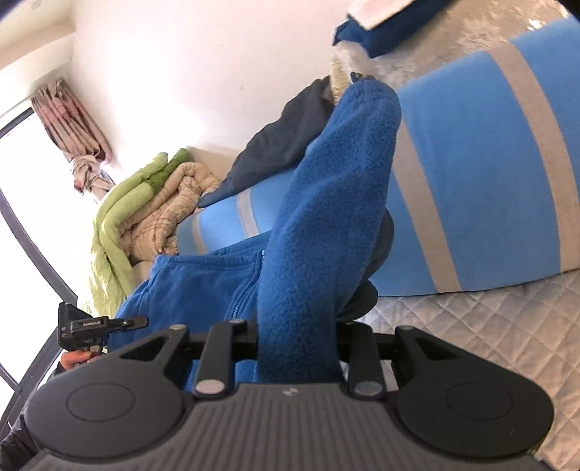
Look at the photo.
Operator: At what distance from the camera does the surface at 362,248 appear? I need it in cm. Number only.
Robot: 9.8
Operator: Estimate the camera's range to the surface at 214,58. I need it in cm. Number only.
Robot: 60.6
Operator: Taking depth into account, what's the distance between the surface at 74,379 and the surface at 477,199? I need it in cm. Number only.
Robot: 37.2
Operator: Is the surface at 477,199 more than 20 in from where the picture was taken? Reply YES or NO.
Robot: NO
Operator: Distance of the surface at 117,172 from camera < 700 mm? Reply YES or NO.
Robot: NO
